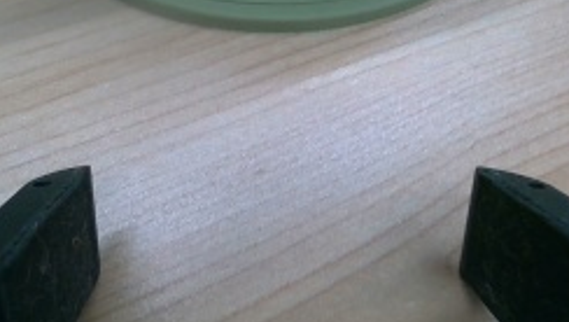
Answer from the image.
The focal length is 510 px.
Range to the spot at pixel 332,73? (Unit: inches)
5.0

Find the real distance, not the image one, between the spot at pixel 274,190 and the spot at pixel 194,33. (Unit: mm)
48

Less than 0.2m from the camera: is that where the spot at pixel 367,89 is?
yes

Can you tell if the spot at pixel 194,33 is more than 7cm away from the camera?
yes

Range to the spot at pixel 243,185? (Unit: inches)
4.4

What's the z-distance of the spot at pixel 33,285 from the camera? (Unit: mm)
64

